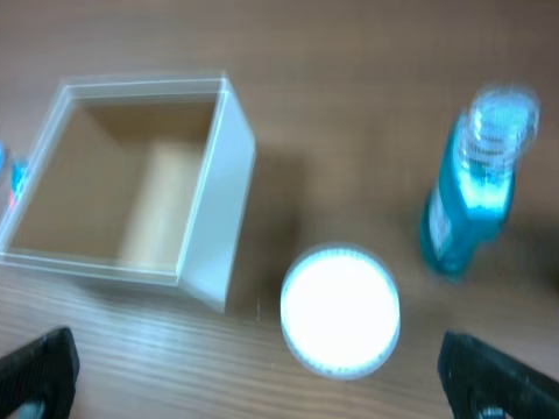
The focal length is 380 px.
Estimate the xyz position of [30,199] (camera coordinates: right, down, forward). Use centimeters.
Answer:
(-23.3, -0.9, 34.4)

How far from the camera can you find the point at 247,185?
407 mm

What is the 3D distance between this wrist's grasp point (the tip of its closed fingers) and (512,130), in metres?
0.171

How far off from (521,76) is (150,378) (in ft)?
1.575

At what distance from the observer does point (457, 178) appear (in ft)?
0.754

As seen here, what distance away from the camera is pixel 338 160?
1.322 ft

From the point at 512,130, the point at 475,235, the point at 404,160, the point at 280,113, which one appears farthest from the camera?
the point at 280,113

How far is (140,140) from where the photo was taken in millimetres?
450

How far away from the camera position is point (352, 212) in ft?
1.228

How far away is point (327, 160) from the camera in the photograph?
40.5 cm

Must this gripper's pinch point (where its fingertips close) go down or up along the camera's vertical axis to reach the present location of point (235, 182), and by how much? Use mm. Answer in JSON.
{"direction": "up", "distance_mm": 62}

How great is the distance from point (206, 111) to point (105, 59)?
28.7 centimetres

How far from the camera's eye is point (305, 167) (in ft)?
1.337

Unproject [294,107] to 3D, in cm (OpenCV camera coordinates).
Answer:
(1.7, -12.0, 44.5)

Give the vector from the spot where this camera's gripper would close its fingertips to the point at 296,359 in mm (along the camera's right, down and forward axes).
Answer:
(18, 95, 233)

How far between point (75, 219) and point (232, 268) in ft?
0.589

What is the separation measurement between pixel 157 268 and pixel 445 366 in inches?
13.36

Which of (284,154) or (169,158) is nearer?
(284,154)

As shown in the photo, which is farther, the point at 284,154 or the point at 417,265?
the point at 284,154

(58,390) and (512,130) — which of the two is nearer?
(58,390)

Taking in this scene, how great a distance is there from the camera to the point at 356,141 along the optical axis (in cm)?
40.8

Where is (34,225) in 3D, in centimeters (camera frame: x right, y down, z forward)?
(-23.2, 1.5, 34.9)

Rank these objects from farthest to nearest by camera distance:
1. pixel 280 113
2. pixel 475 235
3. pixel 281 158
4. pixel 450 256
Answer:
1. pixel 280 113
2. pixel 281 158
3. pixel 450 256
4. pixel 475 235

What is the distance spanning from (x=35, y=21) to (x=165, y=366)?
646 millimetres

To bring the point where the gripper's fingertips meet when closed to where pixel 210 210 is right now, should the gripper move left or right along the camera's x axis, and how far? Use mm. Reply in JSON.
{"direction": "left", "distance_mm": 54}

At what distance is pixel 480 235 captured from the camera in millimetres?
241

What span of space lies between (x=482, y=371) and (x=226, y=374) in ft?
0.960
